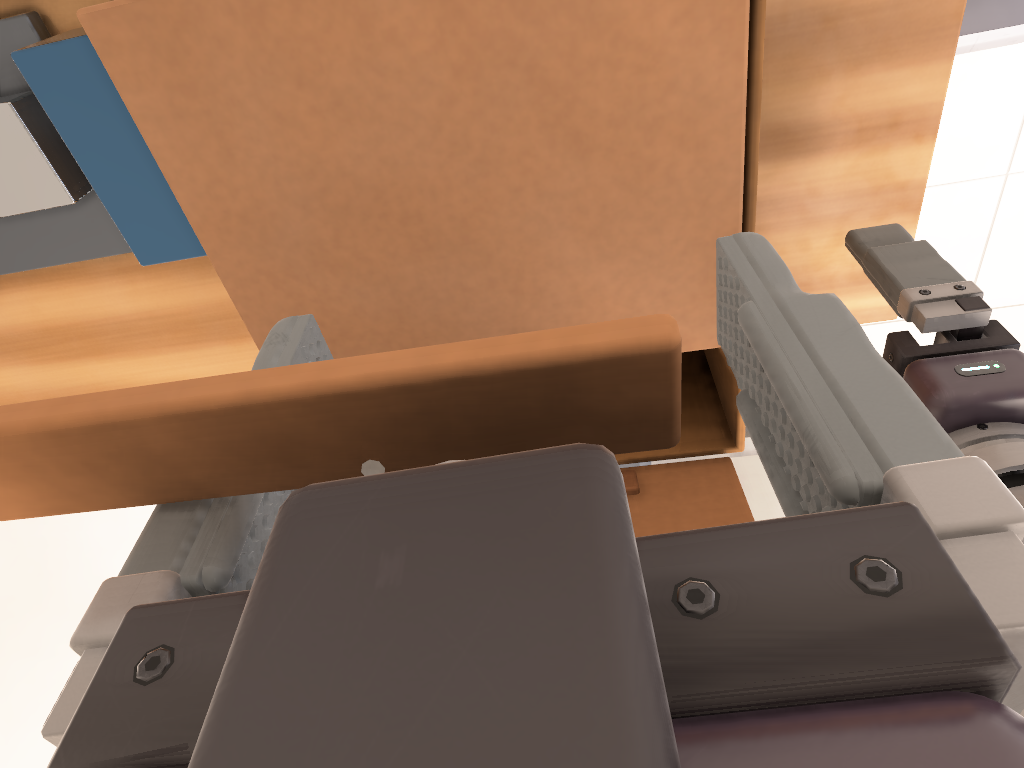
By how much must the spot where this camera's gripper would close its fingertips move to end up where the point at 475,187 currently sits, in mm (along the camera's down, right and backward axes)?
(-63, -16, -95)

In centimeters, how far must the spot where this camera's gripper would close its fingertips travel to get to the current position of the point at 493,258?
12.1

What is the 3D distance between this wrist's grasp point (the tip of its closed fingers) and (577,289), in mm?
128

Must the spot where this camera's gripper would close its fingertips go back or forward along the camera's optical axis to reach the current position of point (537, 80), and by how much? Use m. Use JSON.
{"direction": "forward", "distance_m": 0.069}

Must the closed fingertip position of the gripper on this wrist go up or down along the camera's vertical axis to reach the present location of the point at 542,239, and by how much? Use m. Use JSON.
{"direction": "up", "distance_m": 0.045}

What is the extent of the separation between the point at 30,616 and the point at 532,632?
2.369ft

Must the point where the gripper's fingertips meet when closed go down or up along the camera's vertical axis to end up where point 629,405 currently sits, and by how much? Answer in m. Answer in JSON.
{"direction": "down", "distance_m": 0.017}

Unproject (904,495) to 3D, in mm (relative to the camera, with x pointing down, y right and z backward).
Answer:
(14, 49, -81)

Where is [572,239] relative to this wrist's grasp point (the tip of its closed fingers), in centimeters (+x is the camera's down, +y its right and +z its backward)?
(-4.5, 2.3, -10.7)

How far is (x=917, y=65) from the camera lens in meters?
0.355

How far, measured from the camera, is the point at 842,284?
443mm

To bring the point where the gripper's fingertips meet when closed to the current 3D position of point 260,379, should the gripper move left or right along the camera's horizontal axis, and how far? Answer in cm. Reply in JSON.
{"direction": "left", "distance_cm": 3.5}

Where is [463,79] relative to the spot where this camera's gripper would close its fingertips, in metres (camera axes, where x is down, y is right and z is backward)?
(-0.093, -0.019, -0.070)

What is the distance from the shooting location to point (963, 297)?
294 millimetres

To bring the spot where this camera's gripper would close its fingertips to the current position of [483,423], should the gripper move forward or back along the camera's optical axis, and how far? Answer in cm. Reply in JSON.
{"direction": "back", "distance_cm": 6.9}

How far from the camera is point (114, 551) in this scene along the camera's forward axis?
2.256 feet

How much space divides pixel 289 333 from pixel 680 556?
10.9 cm

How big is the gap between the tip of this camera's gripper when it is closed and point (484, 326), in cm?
13.8

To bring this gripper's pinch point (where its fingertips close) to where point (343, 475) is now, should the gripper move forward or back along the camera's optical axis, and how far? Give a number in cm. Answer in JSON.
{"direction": "back", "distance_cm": 5.9}

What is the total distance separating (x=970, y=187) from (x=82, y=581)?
149.4 cm
